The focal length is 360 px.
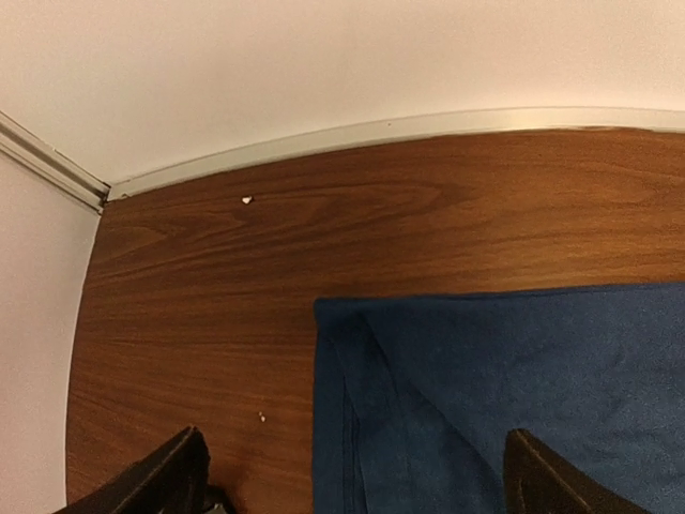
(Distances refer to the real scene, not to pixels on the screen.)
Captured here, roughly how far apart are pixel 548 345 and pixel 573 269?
0.158 feet

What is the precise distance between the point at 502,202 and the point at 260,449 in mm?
213

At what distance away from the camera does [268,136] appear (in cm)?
28.6

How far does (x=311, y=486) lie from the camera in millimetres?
183

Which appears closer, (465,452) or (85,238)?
(465,452)

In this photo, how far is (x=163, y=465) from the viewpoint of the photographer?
6.9 cm

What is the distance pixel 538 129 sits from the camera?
0.217 meters

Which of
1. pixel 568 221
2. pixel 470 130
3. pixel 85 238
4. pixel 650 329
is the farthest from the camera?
pixel 85 238

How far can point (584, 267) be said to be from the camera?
7.08 inches

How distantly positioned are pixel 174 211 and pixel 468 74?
0.260 meters

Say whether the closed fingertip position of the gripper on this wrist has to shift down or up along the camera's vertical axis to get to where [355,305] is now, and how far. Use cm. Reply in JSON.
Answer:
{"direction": "up", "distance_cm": 3.1}

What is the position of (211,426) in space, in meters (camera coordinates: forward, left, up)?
(0.212, 0.093, -0.106)

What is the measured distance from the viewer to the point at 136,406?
235 mm

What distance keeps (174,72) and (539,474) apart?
30.1 cm

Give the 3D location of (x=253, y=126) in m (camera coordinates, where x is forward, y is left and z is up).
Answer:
(0.277, 0.082, 0.117)

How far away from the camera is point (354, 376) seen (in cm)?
19.4

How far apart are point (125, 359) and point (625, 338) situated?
355mm

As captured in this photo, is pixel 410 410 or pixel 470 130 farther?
pixel 470 130

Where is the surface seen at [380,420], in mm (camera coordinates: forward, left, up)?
(181, -15, -82)

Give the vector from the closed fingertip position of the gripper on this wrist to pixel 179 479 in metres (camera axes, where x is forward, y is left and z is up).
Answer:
(-0.018, 0.046, -0.002)

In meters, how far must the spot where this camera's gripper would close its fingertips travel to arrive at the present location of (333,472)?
0.108

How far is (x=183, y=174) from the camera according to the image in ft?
0.996

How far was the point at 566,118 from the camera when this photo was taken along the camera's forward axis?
213 mm

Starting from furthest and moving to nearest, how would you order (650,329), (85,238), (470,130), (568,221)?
(85,238)
(470,130)
(568,221)
(650,329)

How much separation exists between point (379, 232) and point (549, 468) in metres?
0.174

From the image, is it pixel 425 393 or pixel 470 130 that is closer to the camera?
pixel 425 393

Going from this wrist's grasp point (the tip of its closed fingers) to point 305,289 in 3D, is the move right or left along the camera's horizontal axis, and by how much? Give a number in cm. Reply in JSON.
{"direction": "left", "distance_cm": 3.0}
